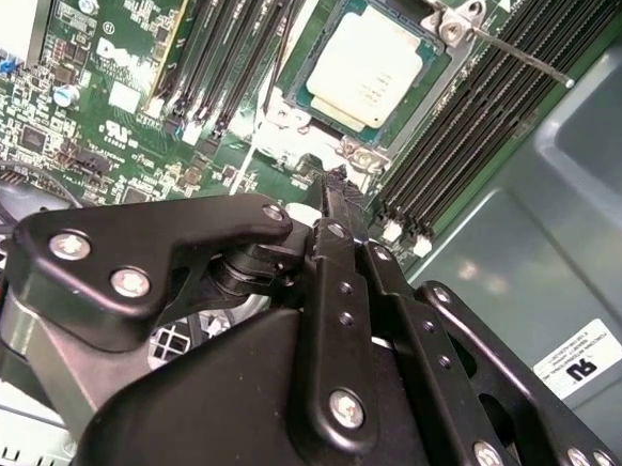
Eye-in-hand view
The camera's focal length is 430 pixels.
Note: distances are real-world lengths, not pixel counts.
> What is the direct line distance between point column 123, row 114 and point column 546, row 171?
~21 cm
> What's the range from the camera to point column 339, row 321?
~9 cm
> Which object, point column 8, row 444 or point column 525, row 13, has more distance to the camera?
Point column 8, row 444
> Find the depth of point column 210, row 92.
~20 cm
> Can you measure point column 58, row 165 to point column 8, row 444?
~16 cm
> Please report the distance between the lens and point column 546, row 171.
~20 cm
